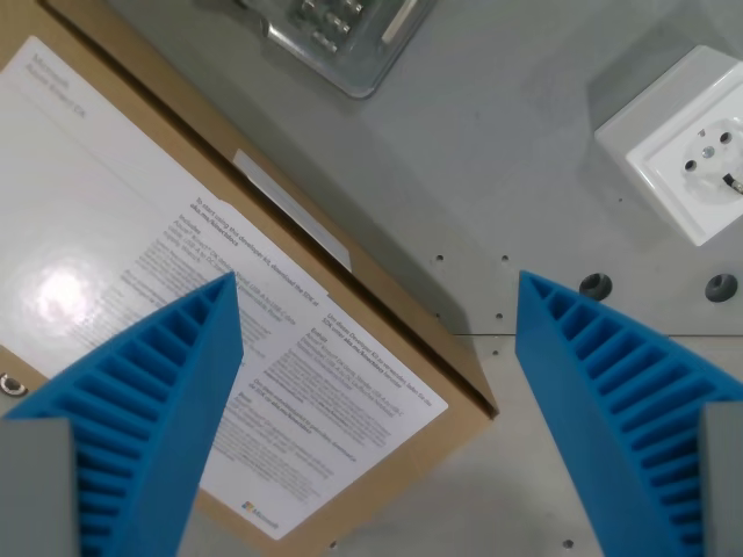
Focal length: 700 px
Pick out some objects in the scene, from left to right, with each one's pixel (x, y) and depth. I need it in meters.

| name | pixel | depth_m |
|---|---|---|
| brown cardboard box | [86, 35] | 0.284 |
| clear plastic case | [353, 44] | 0.323 |
| white power socket | [679, 143] | 0.313 |

